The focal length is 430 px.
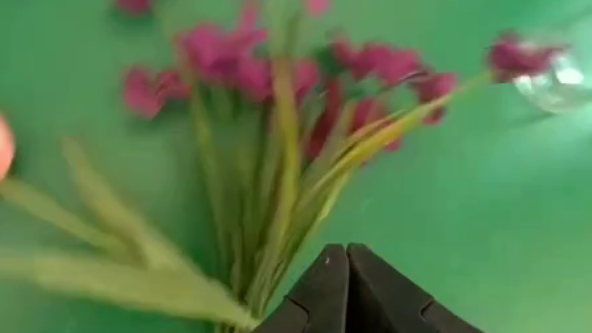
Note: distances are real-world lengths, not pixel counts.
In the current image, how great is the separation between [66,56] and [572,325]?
33.5cm

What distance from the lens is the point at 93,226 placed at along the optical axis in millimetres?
184

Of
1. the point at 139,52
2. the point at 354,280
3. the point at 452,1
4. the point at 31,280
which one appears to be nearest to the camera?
the point at 354,280

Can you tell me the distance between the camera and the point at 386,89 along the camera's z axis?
0.800 ft

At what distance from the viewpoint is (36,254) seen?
0.576ft

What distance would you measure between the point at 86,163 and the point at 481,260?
0.734 ft

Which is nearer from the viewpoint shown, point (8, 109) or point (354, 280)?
point (354, 280)

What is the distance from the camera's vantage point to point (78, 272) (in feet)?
0.583

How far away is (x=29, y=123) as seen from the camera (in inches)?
7.13

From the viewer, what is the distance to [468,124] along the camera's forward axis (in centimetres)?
26.4

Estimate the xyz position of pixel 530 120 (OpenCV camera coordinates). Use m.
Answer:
(0.154, -0.030, 0.282)

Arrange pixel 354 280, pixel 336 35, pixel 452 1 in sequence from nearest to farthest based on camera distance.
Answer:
1. pixel 354 280
2. pixel 336 35
3. pixel 452 1

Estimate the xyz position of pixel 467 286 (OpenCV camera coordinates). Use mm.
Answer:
(102, 71, 251)

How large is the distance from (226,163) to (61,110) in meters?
0.075

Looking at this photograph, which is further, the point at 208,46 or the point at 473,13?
the point at 473,13

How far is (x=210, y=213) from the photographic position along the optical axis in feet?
0.665

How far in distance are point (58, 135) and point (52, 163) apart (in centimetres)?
1.2

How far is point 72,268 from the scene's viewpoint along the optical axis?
17.8 cm

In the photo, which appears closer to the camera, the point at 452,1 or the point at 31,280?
the point at 31,280

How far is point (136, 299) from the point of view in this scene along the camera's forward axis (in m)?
0.179

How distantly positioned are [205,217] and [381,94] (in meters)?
0.118

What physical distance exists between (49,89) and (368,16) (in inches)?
6.61

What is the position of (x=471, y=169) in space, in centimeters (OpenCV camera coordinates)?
(10.6, 0.2, 26.1)
